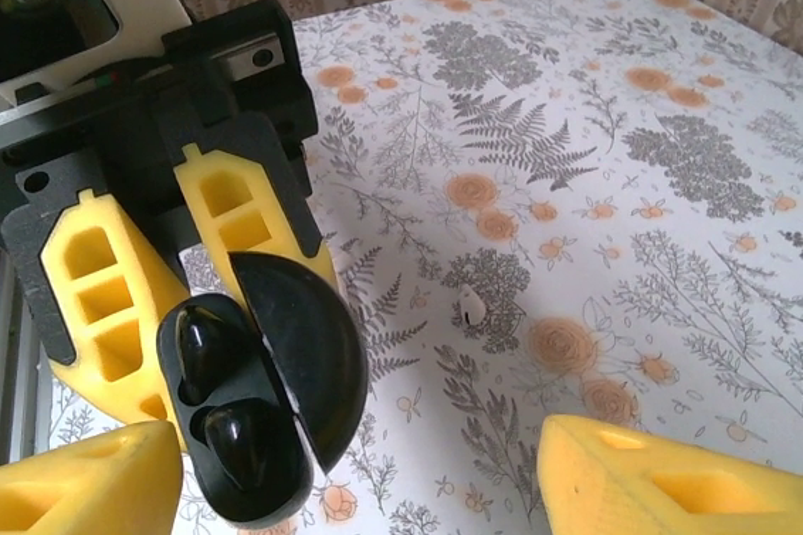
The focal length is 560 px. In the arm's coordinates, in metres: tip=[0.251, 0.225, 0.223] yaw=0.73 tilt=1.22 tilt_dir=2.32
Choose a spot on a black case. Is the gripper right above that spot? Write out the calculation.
Black case: pixel (202, 461)
Going straight down, the gripper lands at: (360, 444)
Gap right in the picture ~ -0.029 m
Gap up in the picture ~ 0.002 m
Picture right, in the arm's axes = (cos(yaw), sin(yaw)) = (cos(0.73), sin(0.73)) = (0.745, 0.667)
Picture up, in the arm's axes = (-sin(yaw), cos(yaw)) = (-0.667, 0.745)
Move = gap right * picture right + gap up * picture up = -0.029 * (0.745, 0.667) + 0.002 * (-0.667, 0.745) = (-0.023, -0.018) m
Goal = tip + move = (0.251, 0.225) + (-0.023, -0.018) = (0.228, 0.207) m
Length of the move = sqrt((-0.023)**2 + (-0.018)**2) = 0.029 m
Lined up (within 0.02 m)? 0.029 >= 0.02, so no
